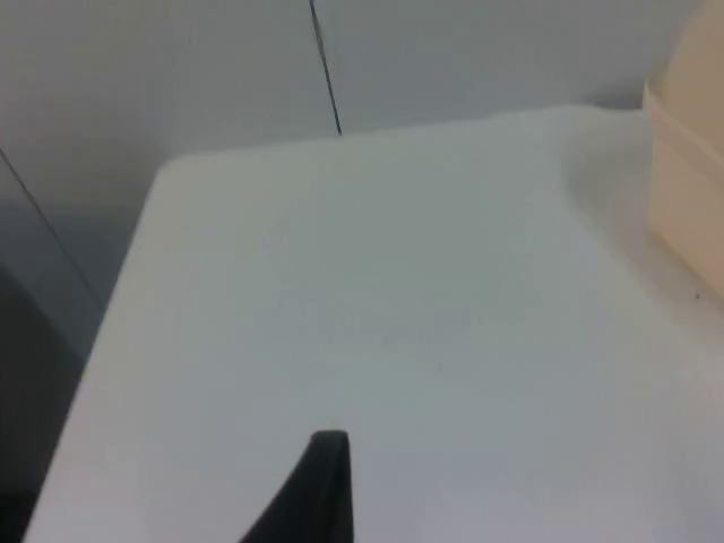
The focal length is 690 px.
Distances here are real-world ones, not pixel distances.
- Based on this photo, what's the distance between pixel (414, 93) and pixel (45, 145)?
- 43.0 centimetres
- Based on this photo, what's the distance between pixel (5, 320) and pixel (620, 225)?
- 86.0 centimetres
- Based on this photo, what's the distance between pixel (384, 442) and pixel (565, 304)?
- 19.2 centimetres
